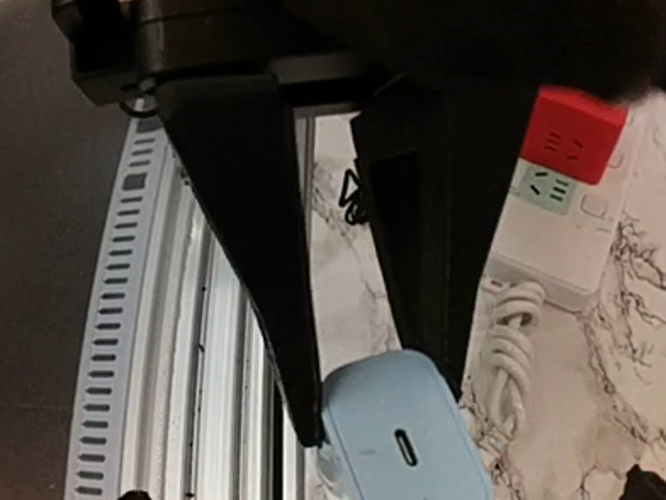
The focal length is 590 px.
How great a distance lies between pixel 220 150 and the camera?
0.298ft

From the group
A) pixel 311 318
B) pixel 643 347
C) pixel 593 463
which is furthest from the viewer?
pixel 643 347

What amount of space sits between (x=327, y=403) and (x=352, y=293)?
245 mm

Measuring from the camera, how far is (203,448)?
323 mm

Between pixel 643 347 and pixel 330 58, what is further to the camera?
pixel 643 347

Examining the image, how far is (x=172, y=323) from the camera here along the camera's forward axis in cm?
36.4

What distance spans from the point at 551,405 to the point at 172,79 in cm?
29.2

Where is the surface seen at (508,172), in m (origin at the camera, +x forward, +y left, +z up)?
(0.108, -0.033, 0.015)

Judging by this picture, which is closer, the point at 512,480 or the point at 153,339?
the point at 512,480

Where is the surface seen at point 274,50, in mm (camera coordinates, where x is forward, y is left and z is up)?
(89, 10, 31)

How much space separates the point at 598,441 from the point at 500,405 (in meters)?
0.06

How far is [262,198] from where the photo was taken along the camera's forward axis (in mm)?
96

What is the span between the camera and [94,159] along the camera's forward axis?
1.455 ft

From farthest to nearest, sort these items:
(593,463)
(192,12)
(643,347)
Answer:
(643,347) > (593,463) > (192,12)

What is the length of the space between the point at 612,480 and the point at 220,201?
29.0 centimetres

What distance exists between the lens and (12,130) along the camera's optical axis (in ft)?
1.56

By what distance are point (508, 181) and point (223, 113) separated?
0.06 meters

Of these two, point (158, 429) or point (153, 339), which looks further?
point (153, 339)

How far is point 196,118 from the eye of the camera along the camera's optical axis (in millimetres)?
88

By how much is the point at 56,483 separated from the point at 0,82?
0.40 meters

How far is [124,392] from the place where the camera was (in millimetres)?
345

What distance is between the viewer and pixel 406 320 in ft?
0.46

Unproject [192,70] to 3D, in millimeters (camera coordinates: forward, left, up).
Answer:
(87, 22, 28)
